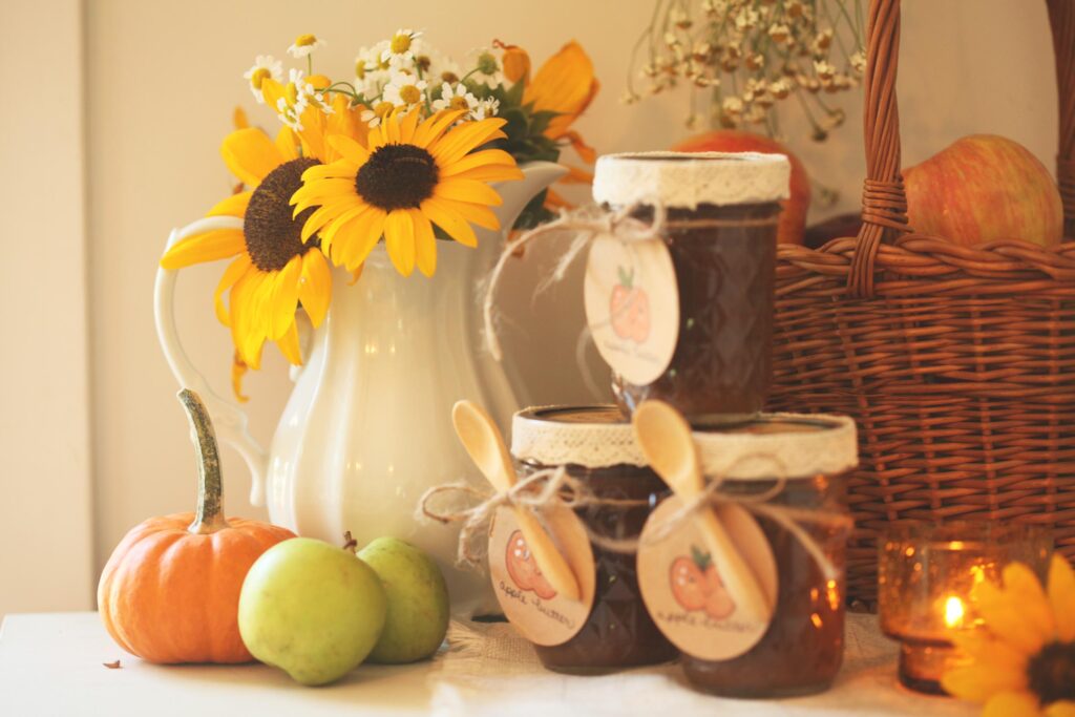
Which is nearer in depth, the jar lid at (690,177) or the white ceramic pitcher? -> The jar lid is nearer the lens.
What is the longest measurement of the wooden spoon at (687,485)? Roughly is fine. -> Looks like 4 inches.
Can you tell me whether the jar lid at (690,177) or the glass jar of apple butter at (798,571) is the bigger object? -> In real life, the glass jar of apple butter.
